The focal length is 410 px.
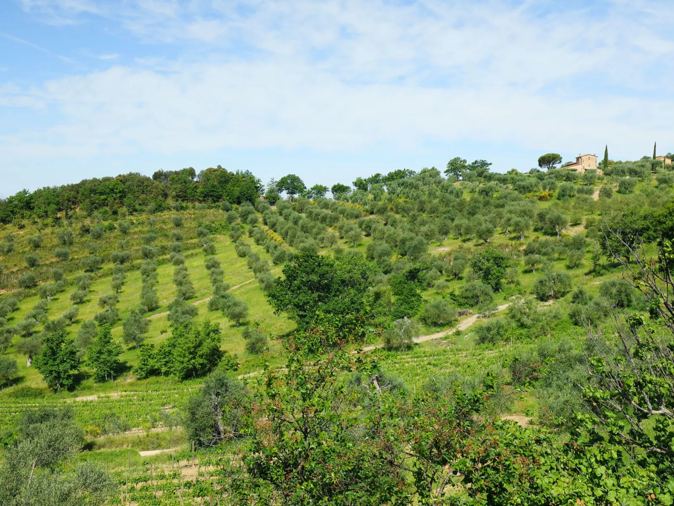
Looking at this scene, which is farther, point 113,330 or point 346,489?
point 113,330

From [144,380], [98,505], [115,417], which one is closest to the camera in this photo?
[98,505]

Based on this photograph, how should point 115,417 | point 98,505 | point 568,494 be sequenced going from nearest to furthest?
point 568,494
point 98,505
point 115,417

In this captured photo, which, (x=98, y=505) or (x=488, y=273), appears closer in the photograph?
(x=98, y=505)

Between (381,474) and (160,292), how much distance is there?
7751 centimetres

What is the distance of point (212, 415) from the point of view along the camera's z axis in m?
32.1

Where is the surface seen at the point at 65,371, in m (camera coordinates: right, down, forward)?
(-32.73, 14.33, 49.59)

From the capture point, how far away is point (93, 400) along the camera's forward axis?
151 feet

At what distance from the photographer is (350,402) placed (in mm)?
10578

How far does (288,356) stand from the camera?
11.7 metres

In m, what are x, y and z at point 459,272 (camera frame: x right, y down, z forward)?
(20.62, 3.24, 69.06)

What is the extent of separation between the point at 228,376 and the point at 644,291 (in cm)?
3563

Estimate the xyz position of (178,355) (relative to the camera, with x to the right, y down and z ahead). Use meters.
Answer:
(-18.99, 12.19, 49.16)

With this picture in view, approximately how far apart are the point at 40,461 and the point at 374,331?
26.2 m

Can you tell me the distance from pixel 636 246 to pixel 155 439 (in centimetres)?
3680

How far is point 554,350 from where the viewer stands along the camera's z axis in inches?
1359

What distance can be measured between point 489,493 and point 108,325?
70600 millimetres

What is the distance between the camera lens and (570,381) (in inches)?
1131

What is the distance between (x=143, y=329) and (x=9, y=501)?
4867cm

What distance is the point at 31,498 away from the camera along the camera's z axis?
1653cm

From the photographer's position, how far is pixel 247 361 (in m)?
51.2

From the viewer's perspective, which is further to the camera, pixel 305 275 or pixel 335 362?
pixel 305 275

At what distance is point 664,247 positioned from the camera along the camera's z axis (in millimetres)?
8445
